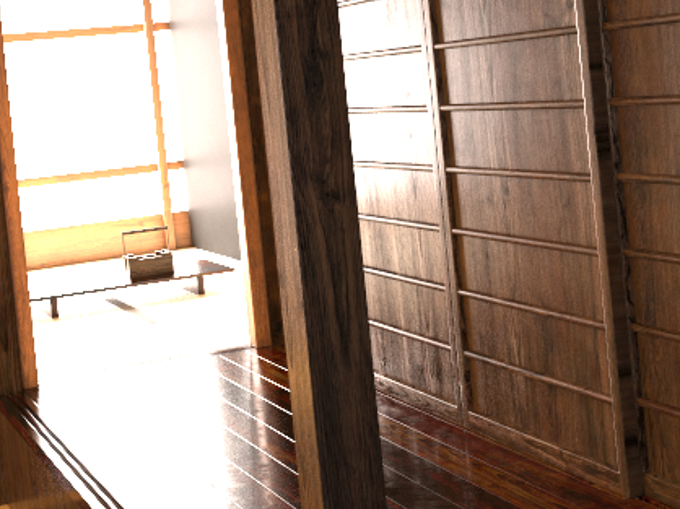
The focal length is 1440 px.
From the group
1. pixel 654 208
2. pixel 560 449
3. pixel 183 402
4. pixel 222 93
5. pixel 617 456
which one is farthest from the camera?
pixel 222 93

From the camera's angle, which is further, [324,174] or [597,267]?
[597,267]

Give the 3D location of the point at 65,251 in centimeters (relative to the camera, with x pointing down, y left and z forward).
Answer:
(-3, 190, 1026)

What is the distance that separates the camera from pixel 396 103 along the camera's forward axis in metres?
4.80

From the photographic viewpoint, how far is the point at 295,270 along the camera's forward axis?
7.42ft

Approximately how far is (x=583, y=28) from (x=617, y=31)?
9cm

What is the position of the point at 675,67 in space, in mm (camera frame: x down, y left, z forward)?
(-437, -791, 3329)

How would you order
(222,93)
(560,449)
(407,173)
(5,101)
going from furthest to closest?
(222,93) → (5,101) → (407,173) → (560,449)

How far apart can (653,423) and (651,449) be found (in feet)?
0.24

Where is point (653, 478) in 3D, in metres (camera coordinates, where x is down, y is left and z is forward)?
(0.56, -0.79, 3.67)

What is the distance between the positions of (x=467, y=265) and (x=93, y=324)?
347 cm

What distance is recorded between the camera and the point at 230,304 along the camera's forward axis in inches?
301

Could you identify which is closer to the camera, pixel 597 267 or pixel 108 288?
pixel 597 267

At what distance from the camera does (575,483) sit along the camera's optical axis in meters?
3.90

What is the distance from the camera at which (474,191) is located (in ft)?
14.2

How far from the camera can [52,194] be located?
14.4m

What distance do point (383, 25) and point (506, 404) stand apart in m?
1.35

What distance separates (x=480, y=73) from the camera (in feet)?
13.7

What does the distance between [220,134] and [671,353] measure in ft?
20.6

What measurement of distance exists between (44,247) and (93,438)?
5337mm

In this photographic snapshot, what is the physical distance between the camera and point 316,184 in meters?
2.24

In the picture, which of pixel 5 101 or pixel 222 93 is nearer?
pixel 5 101

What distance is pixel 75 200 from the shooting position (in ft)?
47.4
